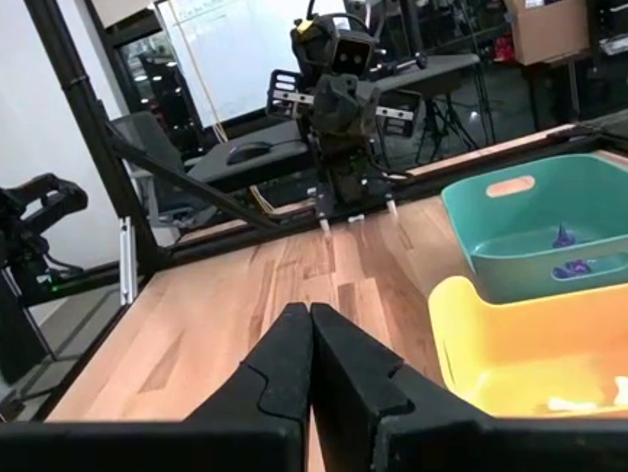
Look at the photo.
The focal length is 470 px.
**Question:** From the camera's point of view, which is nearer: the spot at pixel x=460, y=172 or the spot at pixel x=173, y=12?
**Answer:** The spot at pixel x=460, y=172, it seems.

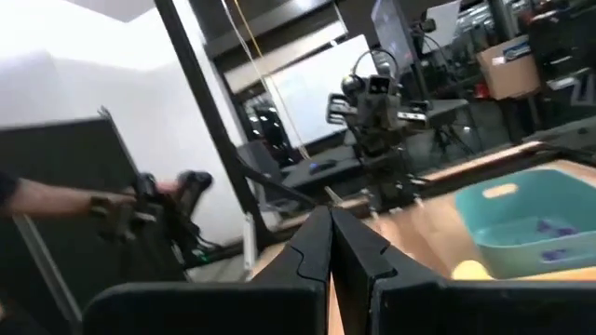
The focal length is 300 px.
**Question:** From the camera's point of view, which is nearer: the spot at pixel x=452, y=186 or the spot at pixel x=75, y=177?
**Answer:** The spot at pixel x=452, y=186, it seems.

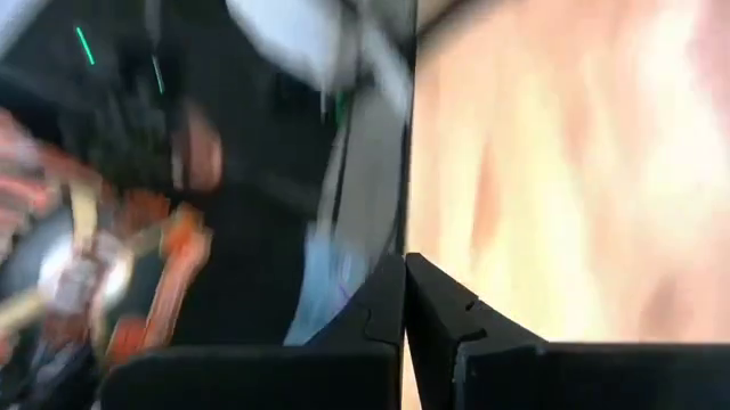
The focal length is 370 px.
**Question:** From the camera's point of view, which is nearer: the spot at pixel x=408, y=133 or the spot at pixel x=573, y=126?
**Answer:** The spot at pixel x=573, y=126, it seems.

